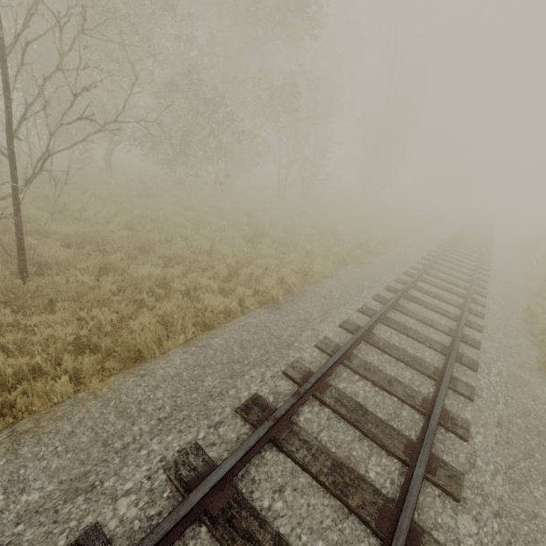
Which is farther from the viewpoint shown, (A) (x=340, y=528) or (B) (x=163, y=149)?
(B) (x=163, y=149)

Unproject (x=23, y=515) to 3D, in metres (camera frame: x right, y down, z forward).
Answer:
(-2.10, 2.05, 2.52)

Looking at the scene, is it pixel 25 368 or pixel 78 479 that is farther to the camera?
pixel 25 368

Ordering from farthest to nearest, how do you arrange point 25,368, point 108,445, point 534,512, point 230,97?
point 230,97, point 25,368, point 534,512, point 108,445

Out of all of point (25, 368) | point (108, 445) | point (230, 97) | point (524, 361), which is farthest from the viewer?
point (230, 97)

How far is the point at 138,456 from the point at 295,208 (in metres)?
16.4

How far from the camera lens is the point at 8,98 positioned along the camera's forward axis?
4814 mm

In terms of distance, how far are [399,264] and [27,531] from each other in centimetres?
1099

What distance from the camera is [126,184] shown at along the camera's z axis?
14.1 meters

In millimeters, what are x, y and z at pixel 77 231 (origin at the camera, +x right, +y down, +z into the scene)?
(-5246, -1126, 7886)

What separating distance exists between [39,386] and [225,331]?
2.64m

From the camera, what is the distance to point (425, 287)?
901cm

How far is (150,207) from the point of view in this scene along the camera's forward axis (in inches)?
461

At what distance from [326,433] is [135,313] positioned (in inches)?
165

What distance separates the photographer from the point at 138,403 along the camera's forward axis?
368cm

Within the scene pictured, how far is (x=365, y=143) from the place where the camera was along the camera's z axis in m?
26.5

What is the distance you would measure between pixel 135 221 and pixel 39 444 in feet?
25.8

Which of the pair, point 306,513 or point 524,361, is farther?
point 524,361

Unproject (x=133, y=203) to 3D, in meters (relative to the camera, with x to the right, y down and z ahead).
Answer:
(-5.76, -2.90, 12.08)

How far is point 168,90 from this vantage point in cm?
1143

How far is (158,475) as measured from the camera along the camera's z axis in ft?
9.40

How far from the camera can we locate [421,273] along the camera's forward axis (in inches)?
373

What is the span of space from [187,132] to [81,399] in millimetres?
12022
